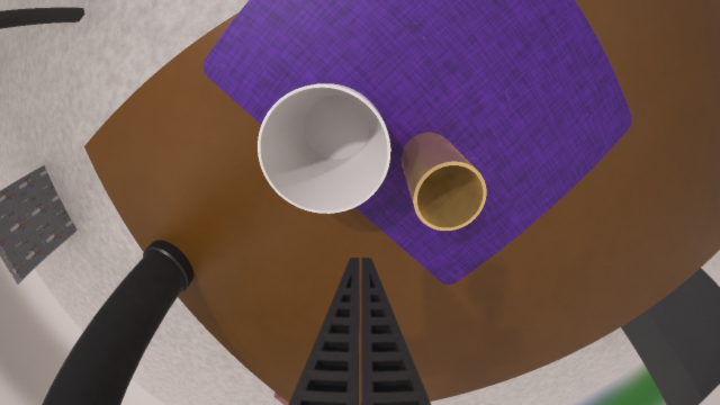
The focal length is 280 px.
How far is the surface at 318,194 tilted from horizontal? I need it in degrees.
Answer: 86
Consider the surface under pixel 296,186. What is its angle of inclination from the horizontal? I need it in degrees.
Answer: 86
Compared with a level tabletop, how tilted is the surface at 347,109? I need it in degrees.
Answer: 0
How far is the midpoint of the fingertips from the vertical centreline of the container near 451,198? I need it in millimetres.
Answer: 63
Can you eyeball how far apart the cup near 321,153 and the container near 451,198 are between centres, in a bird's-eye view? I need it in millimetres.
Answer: 98
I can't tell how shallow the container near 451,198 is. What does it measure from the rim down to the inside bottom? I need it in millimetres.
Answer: 88
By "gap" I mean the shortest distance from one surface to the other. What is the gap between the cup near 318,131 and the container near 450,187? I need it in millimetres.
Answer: 23
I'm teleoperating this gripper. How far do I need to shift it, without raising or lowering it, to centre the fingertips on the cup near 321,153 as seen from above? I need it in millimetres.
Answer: 44
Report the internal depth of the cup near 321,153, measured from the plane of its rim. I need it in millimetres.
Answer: 88
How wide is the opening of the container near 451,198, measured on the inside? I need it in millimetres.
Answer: 51
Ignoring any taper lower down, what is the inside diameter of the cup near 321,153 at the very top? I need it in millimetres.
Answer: 91
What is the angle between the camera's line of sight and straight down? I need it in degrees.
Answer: 27
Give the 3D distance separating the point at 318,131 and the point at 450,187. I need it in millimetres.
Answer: 140
